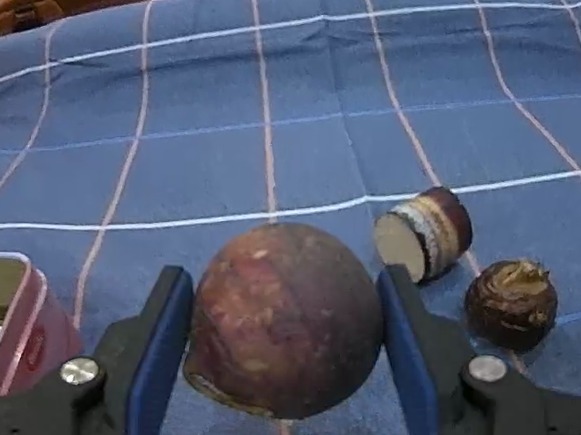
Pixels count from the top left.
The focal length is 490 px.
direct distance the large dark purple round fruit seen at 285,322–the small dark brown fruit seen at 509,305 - 10.5 centimeters
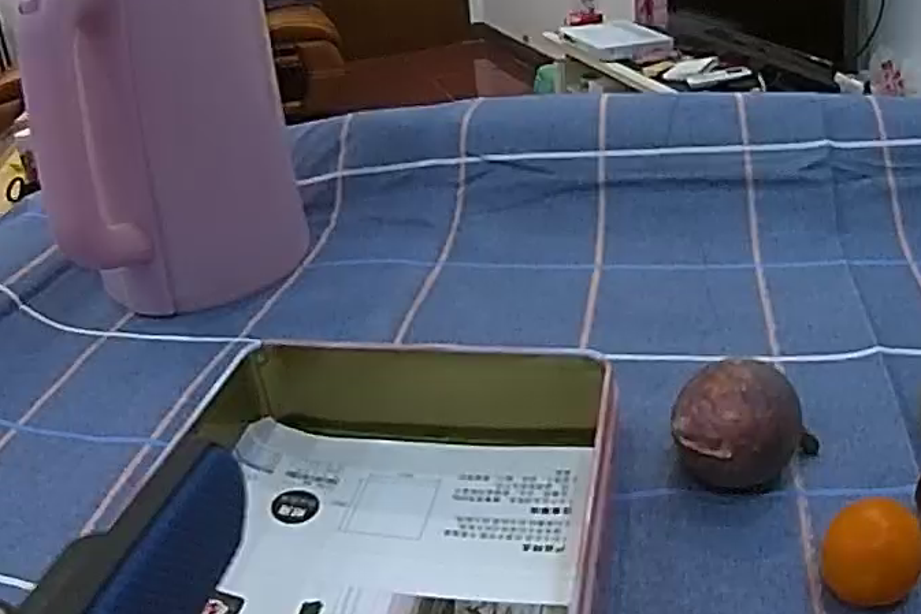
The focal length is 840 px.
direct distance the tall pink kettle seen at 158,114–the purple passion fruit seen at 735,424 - 32.9 centimeters
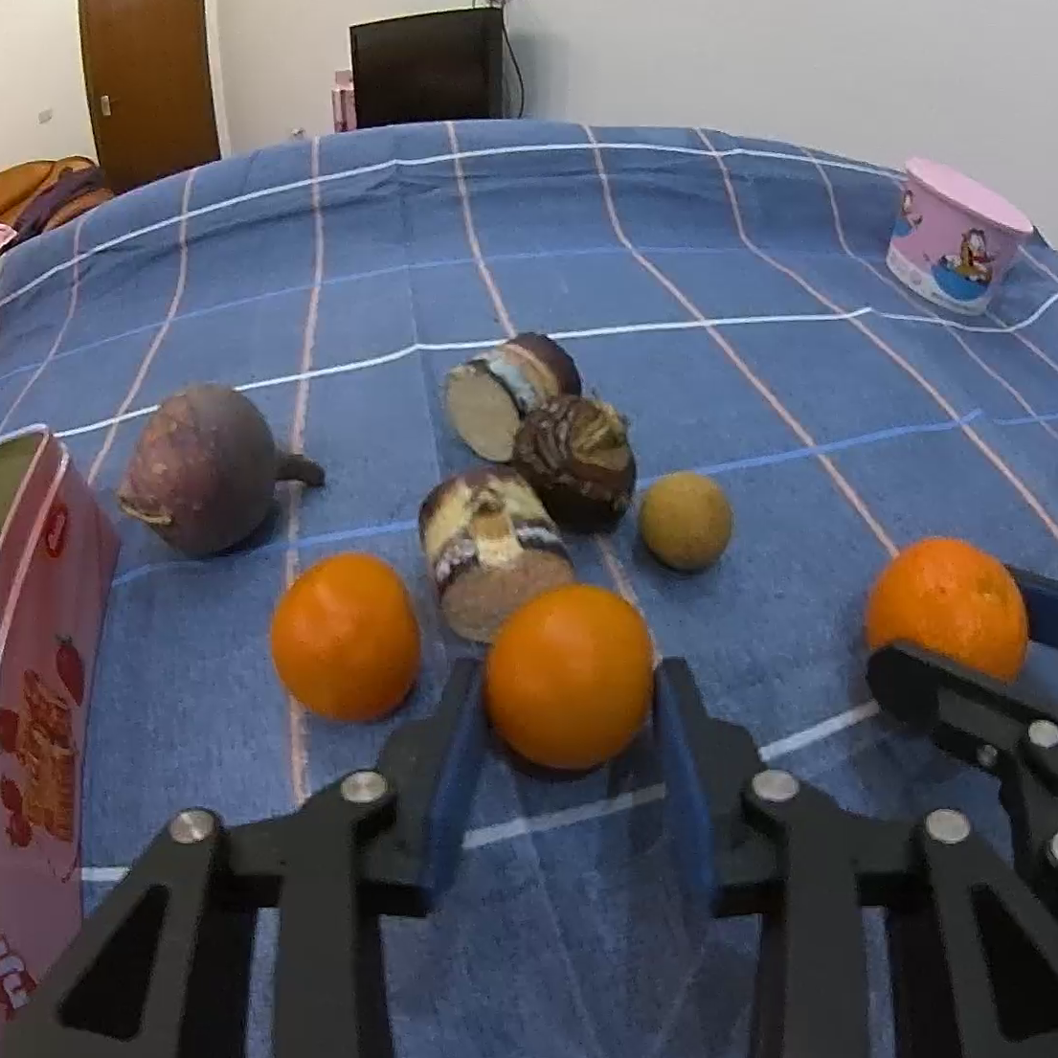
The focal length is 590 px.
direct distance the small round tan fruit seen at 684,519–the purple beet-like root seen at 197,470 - 12.8 centimeters
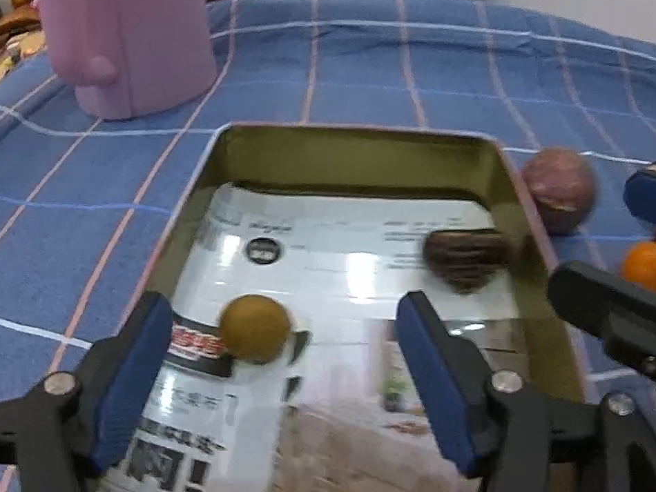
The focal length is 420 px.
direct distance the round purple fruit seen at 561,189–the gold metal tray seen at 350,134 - 11.8 centimeters
